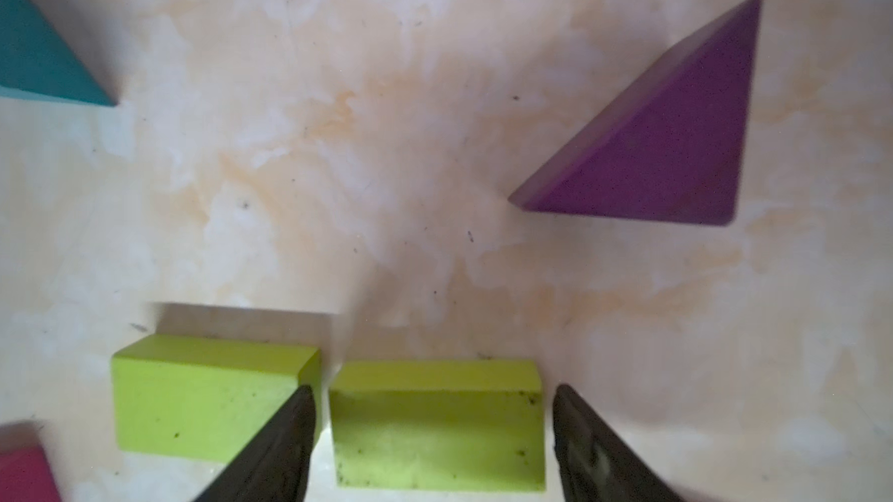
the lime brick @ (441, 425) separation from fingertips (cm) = 0.5
